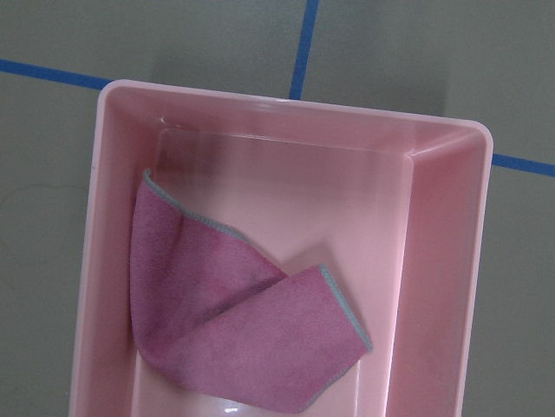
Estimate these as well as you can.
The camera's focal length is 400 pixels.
Euclidean distance the pink bin at [442, 261] to the folded pink cloth at [235, 339]: 17 cm.
the folded pink cloth grip opening: 12 cm.
the folded pink cloth longest visible dimension: 20 cm.
